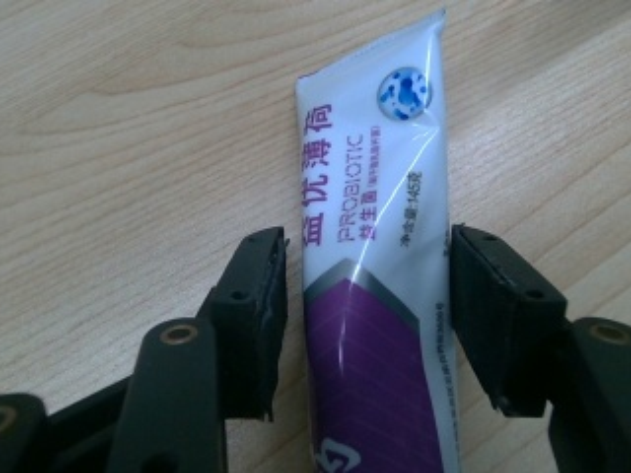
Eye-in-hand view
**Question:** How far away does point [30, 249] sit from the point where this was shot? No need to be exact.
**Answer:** 5 inches

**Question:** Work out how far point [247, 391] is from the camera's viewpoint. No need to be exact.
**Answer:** 3 inches

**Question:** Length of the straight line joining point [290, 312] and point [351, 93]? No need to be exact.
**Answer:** 2 inches

